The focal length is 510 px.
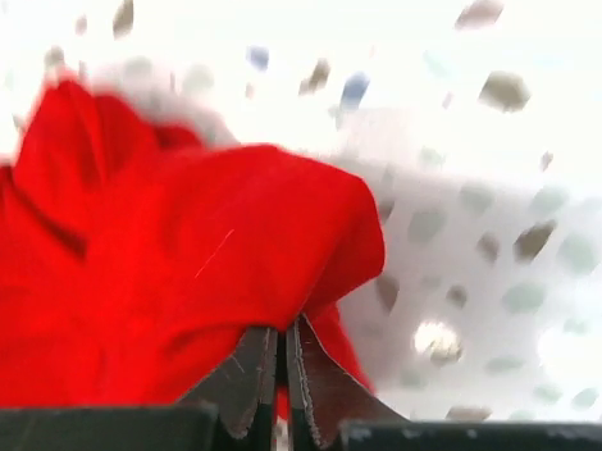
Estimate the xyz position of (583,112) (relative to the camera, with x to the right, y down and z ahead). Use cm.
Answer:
(12.5, -5.0, 22.9)

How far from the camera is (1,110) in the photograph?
0.341 m

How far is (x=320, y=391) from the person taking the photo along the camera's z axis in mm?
85

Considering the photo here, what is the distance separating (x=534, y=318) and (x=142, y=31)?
26.5cm

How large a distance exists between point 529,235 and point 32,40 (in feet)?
1.047

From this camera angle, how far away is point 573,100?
23.0cm

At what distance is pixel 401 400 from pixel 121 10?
27.5cm

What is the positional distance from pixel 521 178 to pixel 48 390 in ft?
0.911

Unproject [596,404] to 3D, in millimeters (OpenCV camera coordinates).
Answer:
(140, 85, 235)

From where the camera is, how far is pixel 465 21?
242mm

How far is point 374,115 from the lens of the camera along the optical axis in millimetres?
259

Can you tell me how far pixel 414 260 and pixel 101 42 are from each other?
0.226m

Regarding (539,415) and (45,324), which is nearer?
(539,415)

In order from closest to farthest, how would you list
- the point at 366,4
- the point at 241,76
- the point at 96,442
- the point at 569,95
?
the point at 96,442
the point at 569,95
the point at 366,4
the point at 241,76

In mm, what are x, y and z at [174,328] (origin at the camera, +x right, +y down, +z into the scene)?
(-37, 31, 146)

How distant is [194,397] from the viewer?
8.2 cm

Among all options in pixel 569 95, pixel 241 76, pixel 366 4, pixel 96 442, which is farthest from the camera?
pixel 241 76

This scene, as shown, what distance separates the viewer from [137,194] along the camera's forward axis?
0.250 m

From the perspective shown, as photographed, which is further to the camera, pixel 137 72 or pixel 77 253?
pixel 137 72

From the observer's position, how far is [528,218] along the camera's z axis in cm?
24.0

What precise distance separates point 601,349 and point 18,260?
0.313m

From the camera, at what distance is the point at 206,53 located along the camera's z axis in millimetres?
287
